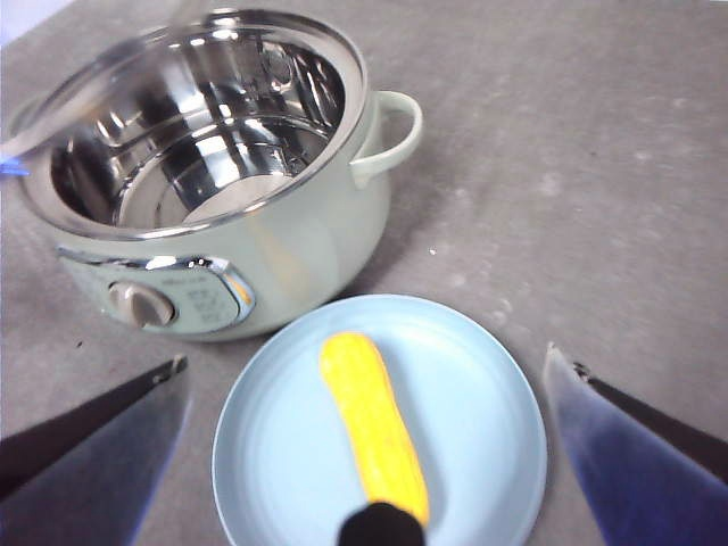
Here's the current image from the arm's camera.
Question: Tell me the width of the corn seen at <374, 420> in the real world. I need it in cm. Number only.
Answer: 3.4

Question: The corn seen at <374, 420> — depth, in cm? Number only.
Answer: 30.2

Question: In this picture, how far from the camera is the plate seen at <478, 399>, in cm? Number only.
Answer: 33.5

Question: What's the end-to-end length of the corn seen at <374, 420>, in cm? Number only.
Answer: 11.2

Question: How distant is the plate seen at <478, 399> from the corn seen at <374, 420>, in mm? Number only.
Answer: 76

